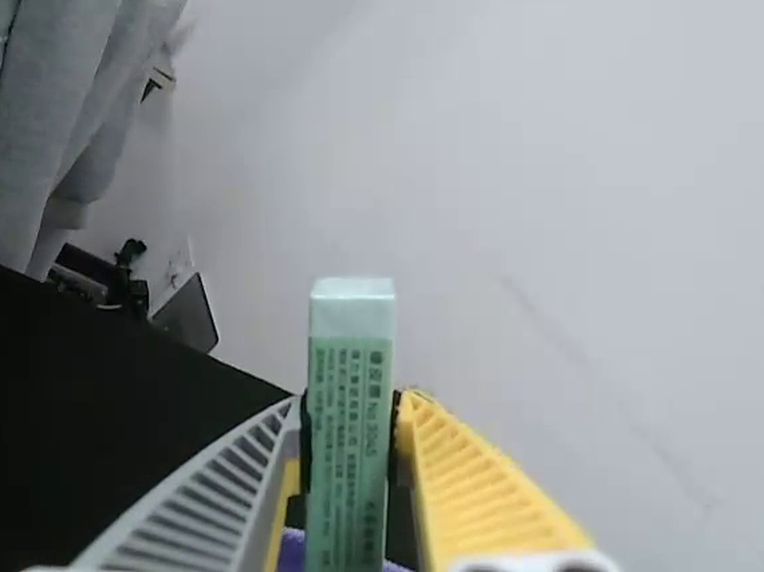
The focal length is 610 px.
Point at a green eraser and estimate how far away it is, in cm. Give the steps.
Pixel: (349, 426)
Edge pixels: (310, 423), (391, 426)
Size in pixels = √((391 - 310)² + (426 - 423)²) = 81 px
Real size ≈ 1.6 cm
Depth = focal length × real size / size in pixels = 610 × 1.6 / 81 = 12.0 cm
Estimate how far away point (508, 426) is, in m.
0.767
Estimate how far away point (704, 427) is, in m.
0.626
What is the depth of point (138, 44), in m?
0.549
